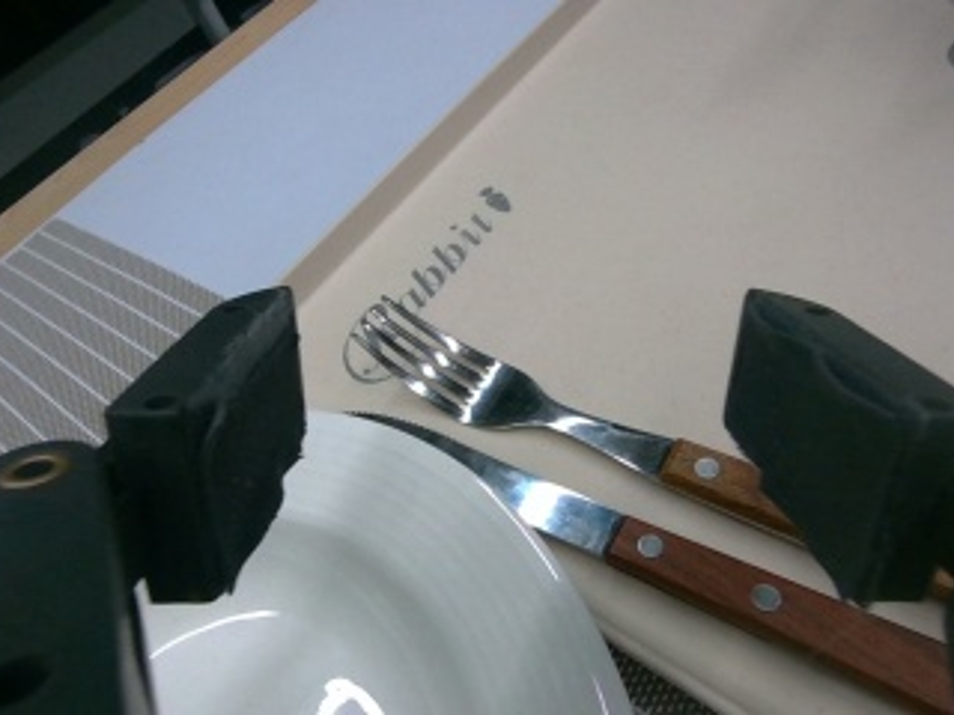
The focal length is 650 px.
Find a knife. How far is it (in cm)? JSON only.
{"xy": [883, 653], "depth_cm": 13.1}
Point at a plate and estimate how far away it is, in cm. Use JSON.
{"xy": [406, 609], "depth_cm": 15.4}
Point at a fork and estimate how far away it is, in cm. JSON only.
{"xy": [466, 382], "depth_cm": 21.2}
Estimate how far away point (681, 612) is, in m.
0.155
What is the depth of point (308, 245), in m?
0.288
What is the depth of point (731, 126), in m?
0.258
